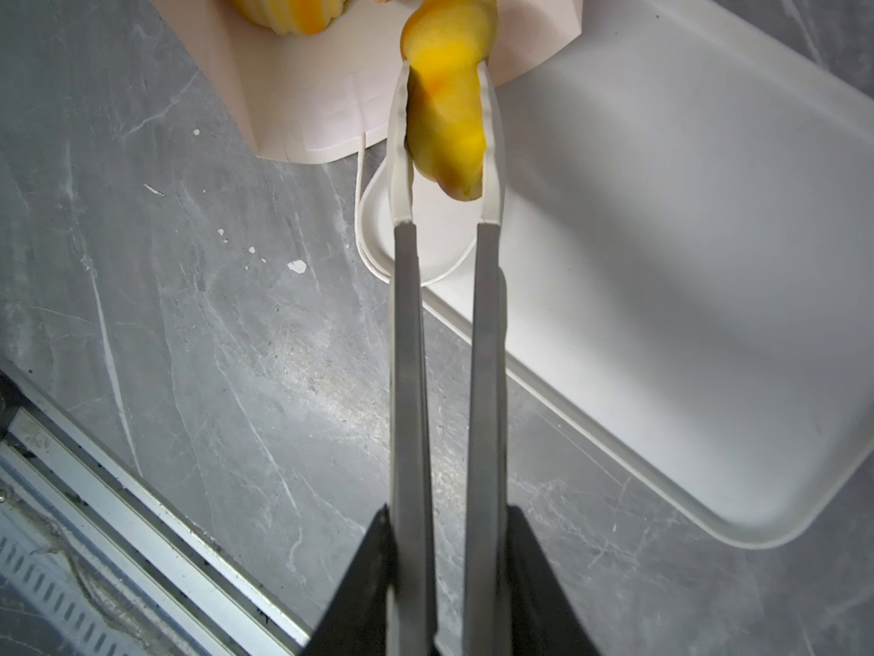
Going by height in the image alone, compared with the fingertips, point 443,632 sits lower.
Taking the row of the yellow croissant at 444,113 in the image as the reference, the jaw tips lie below it.
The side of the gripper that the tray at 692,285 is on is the right.
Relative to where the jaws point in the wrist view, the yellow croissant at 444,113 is 89 mm up.
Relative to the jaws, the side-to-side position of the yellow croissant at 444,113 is 2 mm right.
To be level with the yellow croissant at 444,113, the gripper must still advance 103 mm.
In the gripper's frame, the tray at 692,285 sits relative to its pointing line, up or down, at 7 mm up.
